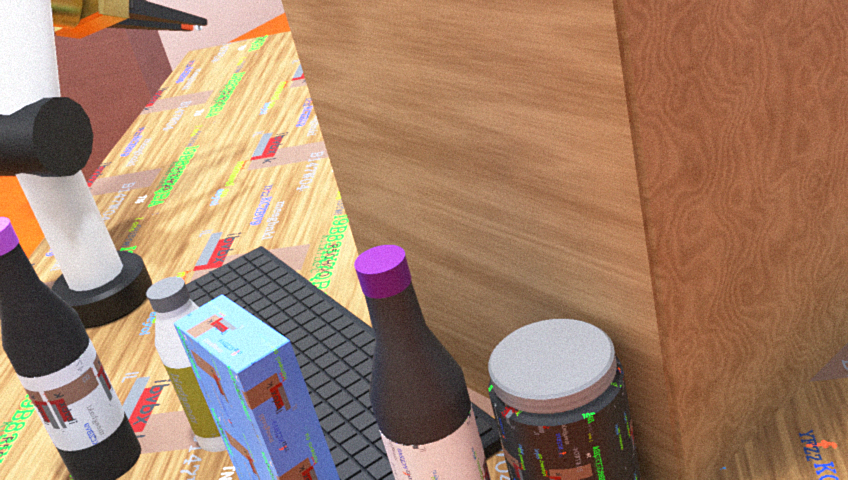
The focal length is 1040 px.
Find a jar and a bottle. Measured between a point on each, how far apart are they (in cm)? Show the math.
Jar: pixel (562, 404), depth ≈ 61.9 cm
Bottle: pixel (415, 380), depth ≈ 61.6 cm
Gap across the image ≈ 8.8 cm
Depth gap = 61.9 − 61.6 = 0.3 cm
Total distance = √(gap across the image² + depth gap²) = √(8.8² + 0.3²) = 8.8 cm
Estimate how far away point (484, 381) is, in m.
0.83
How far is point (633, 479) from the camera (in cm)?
67.2
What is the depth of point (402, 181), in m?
0.77
